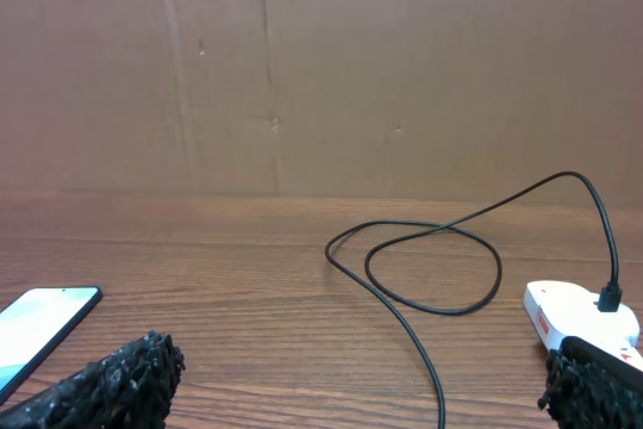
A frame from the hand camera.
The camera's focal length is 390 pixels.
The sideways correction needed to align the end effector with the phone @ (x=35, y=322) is 30.9 cm to the left.
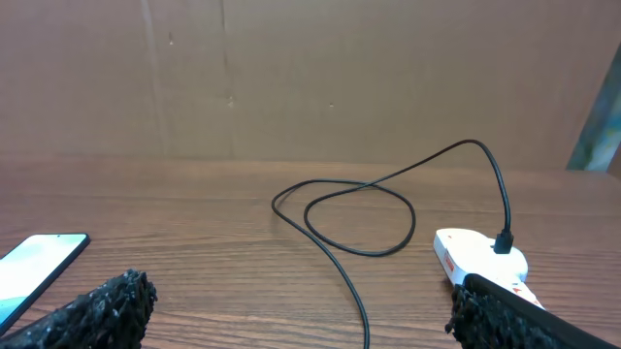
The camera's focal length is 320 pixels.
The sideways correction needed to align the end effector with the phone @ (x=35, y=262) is 30.9 cm to the left.
